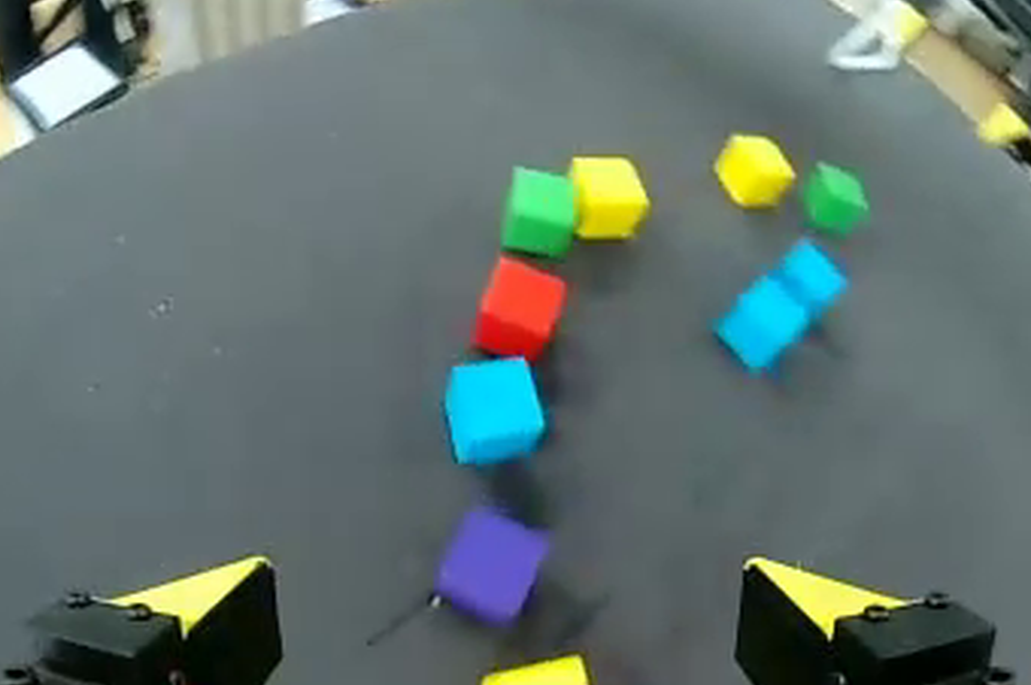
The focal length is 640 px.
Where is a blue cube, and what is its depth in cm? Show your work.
Pixel: (495, 413)
Opposite edges: (450, 419), (537, 403)
Apparent size = √((537 − 450)² + (419 − 403)²) = 88 px
Real size ≈ 3.3 cm
Distance = focal length × real size ÷ apparent size = 640 × 3.3 ÷ 88 = 24.0 cm
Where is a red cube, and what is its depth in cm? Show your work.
Pixel: (523, 298)
Opposite edges: (484, 300), (553, 323)
Apparent size = √((553 − 484)² + (323 − 300)²) = 73 px
Real size ≈ 3.0 cm
Distance = focal length × real size ÷ apparent size = 640 × 3.0 ÷ 73 = 26.3 cm
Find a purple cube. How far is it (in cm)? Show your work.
Pixel: (495, 556)
Opposite edges: (450, 545), (532, 586)
Apparent size = √((532 − 450)² + (586 − 545)²) = 92 px
Real size ≈ 3.1 cm
Distance = focal length × real size ÷ apparent size = 640 × 3.1 ÷ 92 = 21.6 cm
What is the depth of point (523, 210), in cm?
29.8
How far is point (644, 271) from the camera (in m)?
0.33
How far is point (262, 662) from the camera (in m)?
0.09
